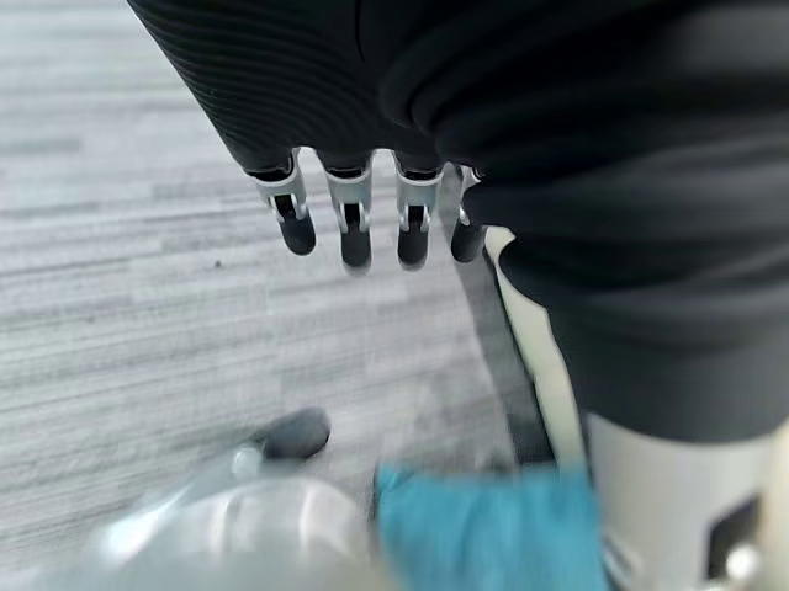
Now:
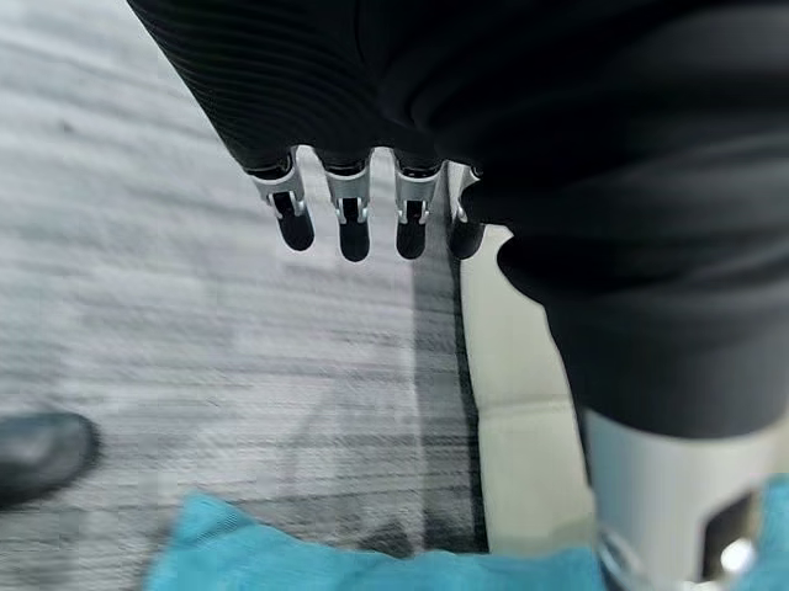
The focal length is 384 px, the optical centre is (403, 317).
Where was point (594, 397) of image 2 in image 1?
on the gripper
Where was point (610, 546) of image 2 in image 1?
on the gripper
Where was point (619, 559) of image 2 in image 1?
on the gripper
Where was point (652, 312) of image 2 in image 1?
on the gripper
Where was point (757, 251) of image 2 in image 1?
on the gripper
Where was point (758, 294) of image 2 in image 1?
on the gripper
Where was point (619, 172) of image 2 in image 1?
on the gripper
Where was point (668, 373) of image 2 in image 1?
on the gripper
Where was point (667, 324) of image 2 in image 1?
on the gripper
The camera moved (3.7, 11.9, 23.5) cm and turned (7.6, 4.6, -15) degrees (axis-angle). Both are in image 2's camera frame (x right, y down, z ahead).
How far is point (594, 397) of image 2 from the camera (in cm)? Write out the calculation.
Same point in image 1: it moves with the camera, so can't triangulate
Depth by eye ≈ 6.5 cm
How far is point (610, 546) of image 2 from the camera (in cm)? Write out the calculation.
Same point in image 1: it moves with the camera, so can't triangulate
Depth by eye ≈ 7.1 cm
